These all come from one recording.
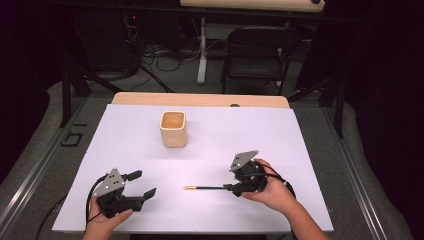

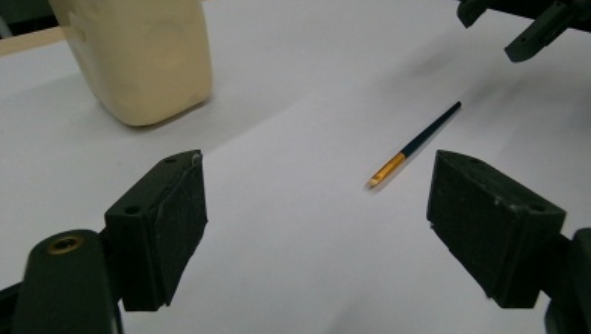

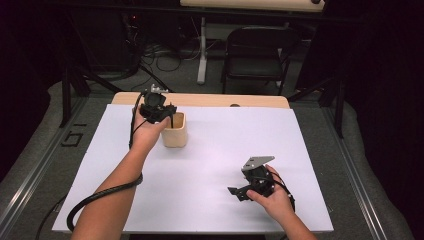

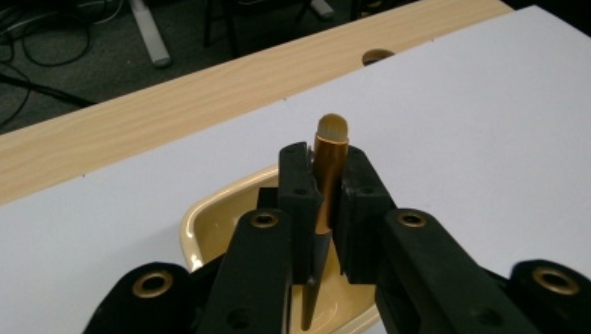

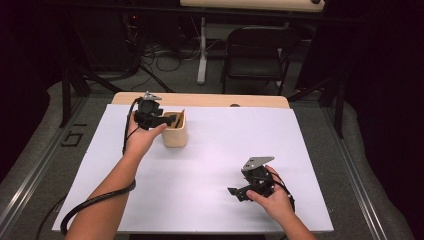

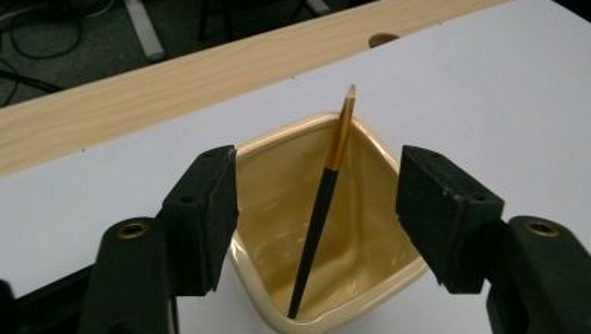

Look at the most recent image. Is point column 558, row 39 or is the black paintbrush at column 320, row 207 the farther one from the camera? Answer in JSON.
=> {"result": "point column 558, row 39"}
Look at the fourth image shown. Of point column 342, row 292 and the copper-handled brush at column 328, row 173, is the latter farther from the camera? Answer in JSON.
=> {"result": false}
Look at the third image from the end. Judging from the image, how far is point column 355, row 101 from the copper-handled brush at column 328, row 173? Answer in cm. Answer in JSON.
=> {"result_cm": 26.1}
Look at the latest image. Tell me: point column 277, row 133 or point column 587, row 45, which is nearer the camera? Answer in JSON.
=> {"result": "point column 277, row 133"}
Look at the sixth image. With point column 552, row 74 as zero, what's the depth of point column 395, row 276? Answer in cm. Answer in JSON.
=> {"result_cm": -24.1}
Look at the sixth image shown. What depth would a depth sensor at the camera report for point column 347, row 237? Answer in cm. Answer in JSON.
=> {"result_cm": 22.5}
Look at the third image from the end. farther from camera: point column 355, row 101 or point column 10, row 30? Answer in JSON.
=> {"result": "point column 10, row 30"}
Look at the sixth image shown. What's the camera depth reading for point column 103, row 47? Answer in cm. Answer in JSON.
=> {"result_cm": 130.8}
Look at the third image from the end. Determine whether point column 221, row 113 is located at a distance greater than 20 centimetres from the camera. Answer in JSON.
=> {"result": true}
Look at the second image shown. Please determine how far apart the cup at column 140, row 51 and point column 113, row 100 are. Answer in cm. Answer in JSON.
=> {"result_cm": 4.5}
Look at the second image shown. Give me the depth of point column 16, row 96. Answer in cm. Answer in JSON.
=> {"result_cm": 28.7}
